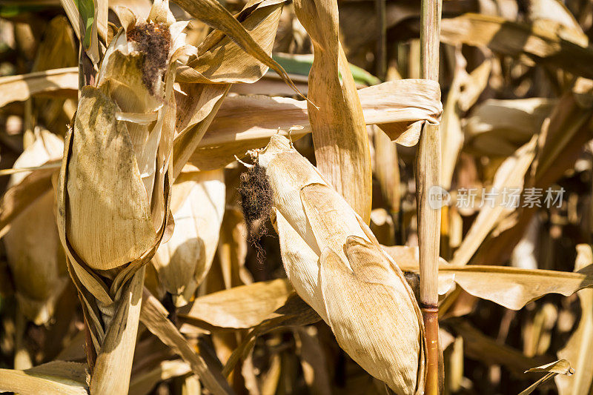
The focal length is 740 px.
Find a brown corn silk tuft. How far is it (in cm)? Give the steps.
Position in the image: (256, 199)
Endpoints: (256, 162), (256, 238)
Span in pixels = 238 - 162 = 76 px
True span ≈ 5.8 cm
Depth = focal length · true span / span in pixels = 740 · 5.8 / 76 = 56.5 cm
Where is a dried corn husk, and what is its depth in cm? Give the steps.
Position in the image: (345, 273)
Endpoints: (267, 146), (419, 390)
Span in pixels = √((419 - 267)² + (390 - 146)²) = 287 px
True span ≈ 20.7 cm
Depth = focal length · true span / span in pixels = 740 · 20.7 / 287 = 53.4 cm
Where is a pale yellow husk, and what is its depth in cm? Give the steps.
Position in the image: (192, 233)
Endpoints: (176, 305), (207, 172)
Span in pixels = √((207 - 176)² + (305 - 172)²) = 137 px
True span ≈ 12.4 cm
Depth = focal length · true span / span in pixels = 740 · 12.4 / 137 = 67.0 cm
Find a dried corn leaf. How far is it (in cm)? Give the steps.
Position in the image: (289, 113)
Endpoints: (200, 141), (438, 99)
Span in pixels = √((438 - 200)² + (141 - 99)²) = 242 px
True span ≈ 20.4 cm
Depth = focal length · true span / span in pixels = 740 · 20.4 / 242 = 62.4 cm
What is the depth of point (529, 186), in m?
0.82
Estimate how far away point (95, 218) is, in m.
0.52
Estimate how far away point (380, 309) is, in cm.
52.4
